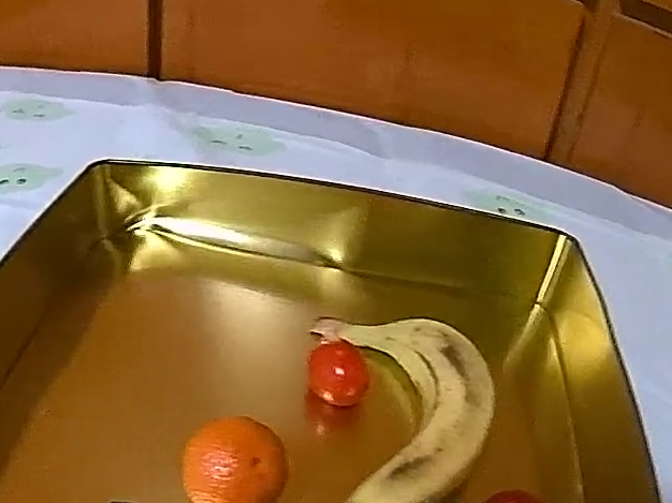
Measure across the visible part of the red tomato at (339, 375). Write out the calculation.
Actual span ≈ 2.8 cm
Edge pixels: (339, 340), (339, 405)
Span in pixels = 405 − 340 = 65 px
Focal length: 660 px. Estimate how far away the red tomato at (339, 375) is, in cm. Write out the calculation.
Depth = focal length × actual span / span in pixels = 660 × 2.8 / 65 = 28.4 cm
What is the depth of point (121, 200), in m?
0.368
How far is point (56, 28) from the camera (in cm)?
58.4
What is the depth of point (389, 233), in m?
0.357
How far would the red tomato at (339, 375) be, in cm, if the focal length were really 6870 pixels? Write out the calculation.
Depth = focal length × actual span / span in pixels = 6870 × 2.8 / 65 = 295.9 cm
